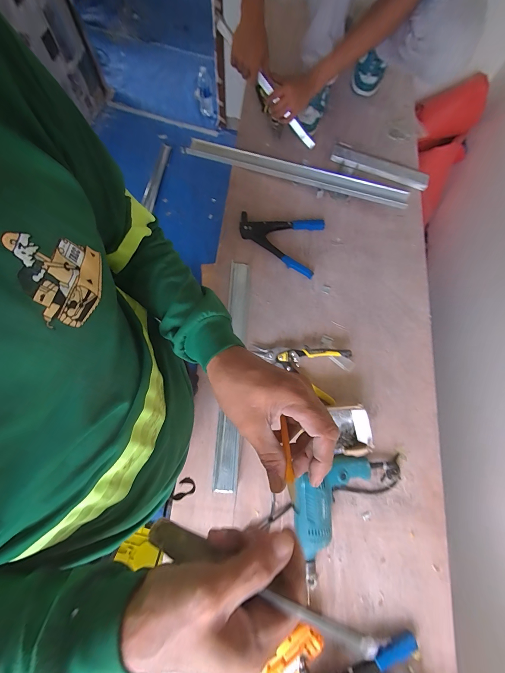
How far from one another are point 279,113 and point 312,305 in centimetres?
51.3

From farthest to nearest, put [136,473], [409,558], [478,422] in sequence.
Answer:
[478,422] → [409,558] → [136,473]

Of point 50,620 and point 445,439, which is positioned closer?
point 50,620

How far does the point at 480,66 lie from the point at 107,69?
211.6cm

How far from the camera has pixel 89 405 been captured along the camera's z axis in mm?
241

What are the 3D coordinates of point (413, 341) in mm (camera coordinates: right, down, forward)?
(416, 14, 726)

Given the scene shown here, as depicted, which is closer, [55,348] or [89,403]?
[55,348]

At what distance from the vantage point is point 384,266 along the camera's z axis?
30.64 inches

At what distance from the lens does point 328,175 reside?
0.813 metres

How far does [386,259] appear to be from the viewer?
0.782 m

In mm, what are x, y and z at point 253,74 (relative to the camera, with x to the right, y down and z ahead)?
(3, -696, 745)

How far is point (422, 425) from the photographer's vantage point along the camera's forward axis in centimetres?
66.7

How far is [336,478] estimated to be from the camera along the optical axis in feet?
1.931

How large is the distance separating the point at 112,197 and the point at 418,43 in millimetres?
755

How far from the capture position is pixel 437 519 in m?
0.618

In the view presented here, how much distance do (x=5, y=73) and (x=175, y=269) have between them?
0.212 m

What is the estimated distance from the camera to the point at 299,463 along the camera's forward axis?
0.259 m

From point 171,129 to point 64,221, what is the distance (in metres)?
1.889

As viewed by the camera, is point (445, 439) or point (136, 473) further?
point (445, 439)

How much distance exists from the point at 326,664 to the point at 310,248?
2.905 feet

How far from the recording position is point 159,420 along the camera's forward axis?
0.319 m

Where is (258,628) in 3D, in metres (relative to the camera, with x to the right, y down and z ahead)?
(0.004, 0.206, 0.198)

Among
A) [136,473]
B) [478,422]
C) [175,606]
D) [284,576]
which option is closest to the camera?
[175,606]
